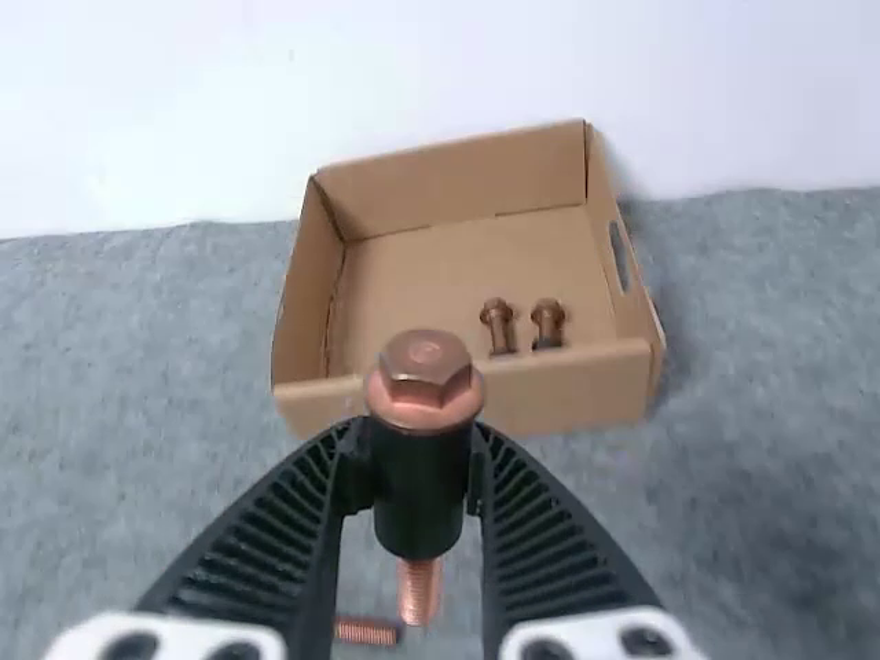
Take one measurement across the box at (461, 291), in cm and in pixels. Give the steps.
Physical size: about 19.7 cm
Edge pixels: (278, 319), (637, 265)
Size in the image = sqrt((637 - 278)^2 + (319 - 265)^2) = 363 px
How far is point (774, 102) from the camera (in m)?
0.382
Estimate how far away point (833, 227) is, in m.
0.396
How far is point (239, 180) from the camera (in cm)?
48.1
